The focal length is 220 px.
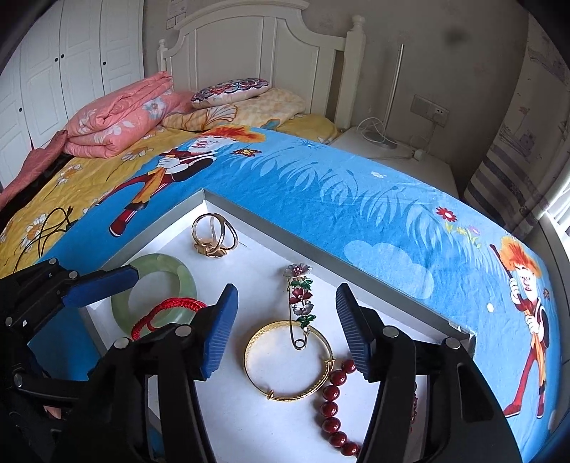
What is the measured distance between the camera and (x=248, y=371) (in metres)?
0.129

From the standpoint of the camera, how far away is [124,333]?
133mm

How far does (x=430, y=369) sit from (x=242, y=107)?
919 mm

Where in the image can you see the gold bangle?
[289,360]

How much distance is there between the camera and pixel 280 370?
0.432ft

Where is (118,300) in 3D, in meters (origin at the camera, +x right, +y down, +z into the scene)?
(-0.136, 0.052, 0.133)

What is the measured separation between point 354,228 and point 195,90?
157.1cm

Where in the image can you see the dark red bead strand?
[335, 395]

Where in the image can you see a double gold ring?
(214,233)

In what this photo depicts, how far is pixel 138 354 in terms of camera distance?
0.061m

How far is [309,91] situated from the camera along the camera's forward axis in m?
0.902

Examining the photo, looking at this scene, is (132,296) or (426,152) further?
(426,152)

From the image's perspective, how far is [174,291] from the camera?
0.540 feet

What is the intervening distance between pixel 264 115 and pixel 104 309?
836 millimetres

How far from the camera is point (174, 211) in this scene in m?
0.193

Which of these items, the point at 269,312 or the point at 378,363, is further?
the point at 269,312

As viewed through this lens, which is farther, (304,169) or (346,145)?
(346,145)

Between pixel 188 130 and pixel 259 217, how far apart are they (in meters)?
0.862

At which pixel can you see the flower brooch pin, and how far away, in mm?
(301,303), 157 mm

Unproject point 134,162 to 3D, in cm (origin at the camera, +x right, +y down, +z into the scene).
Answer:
(-54.9, -26.3, 62.2)

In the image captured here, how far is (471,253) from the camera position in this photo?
21.9 centimetres
